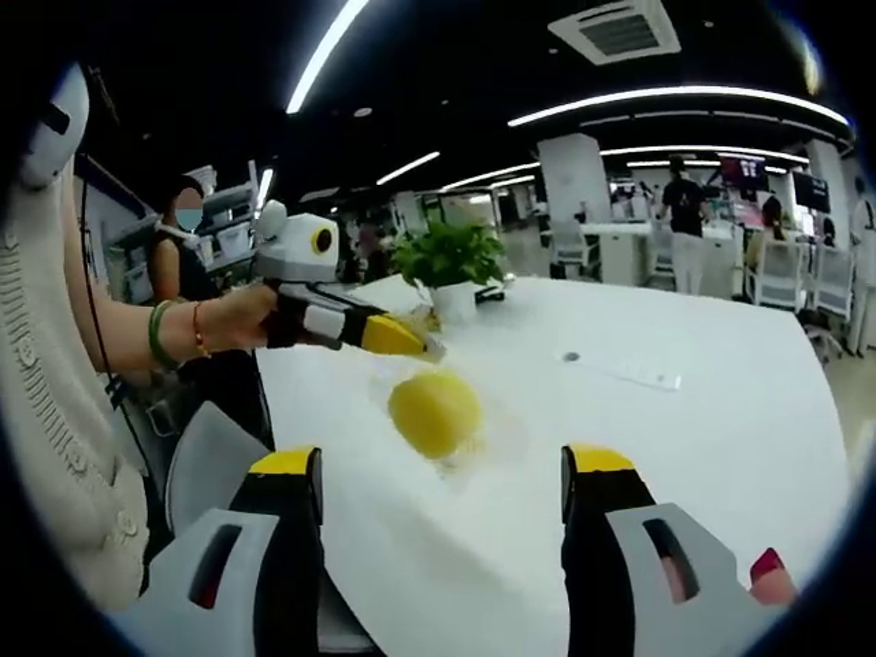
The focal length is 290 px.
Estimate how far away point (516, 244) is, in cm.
480.7
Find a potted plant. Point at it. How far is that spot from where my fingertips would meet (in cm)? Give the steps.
Where the fingertips would meet: at (463, 441), depth ≈ 12.8 cm
Potted plant: at (452, 259), depth ≈ 84.4 cm
Forward = object depth − fingertip depth = 84.4 − 12.8 = 71.6 cm
Right of the fingertips ≈ 2.6 cm
Down from the fingertips ≈ -24.6 cm
Distance = √(forward² + right² + down²) = √(71.6² + 2.6² + (-24.6)²) = 75.8 cm
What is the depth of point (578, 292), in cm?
98.0
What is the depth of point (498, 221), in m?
5.103
